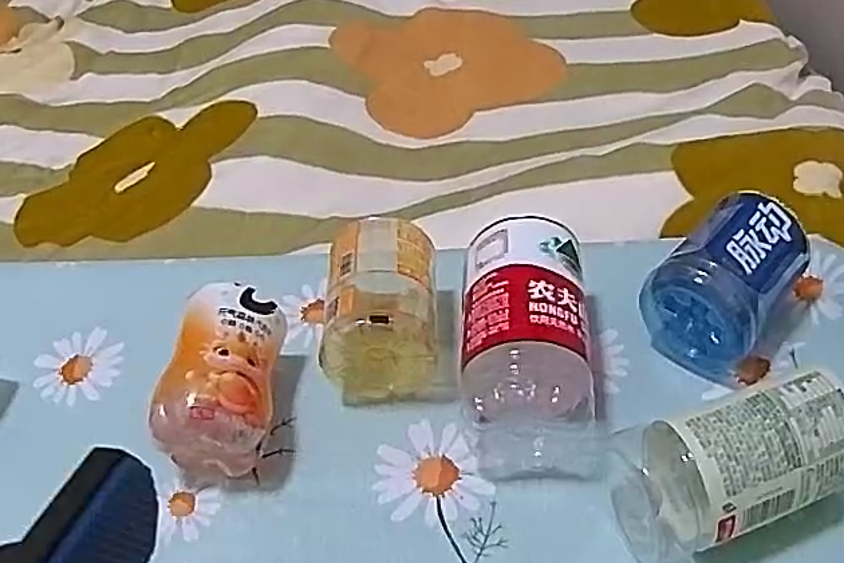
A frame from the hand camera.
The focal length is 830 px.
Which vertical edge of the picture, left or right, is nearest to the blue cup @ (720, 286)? right
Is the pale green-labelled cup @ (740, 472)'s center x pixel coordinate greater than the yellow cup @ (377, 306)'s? yes
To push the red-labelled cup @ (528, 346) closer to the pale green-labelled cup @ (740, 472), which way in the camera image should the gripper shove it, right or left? right
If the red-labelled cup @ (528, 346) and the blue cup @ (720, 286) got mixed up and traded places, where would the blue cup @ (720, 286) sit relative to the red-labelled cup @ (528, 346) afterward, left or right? left
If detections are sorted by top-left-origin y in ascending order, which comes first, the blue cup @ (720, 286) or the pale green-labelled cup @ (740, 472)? the blue cup
